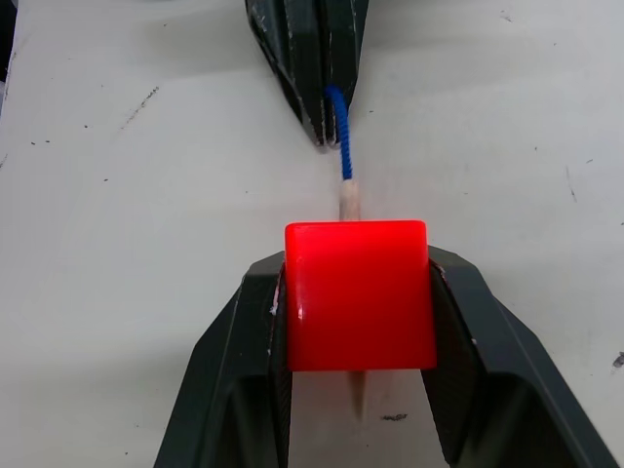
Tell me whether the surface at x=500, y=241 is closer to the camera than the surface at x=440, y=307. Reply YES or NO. NO
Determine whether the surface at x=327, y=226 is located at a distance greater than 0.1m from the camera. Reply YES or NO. NO
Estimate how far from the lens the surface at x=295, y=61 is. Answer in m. 0.099
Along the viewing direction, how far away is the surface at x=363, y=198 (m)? 0.107
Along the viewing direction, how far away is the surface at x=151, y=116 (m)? 0.118
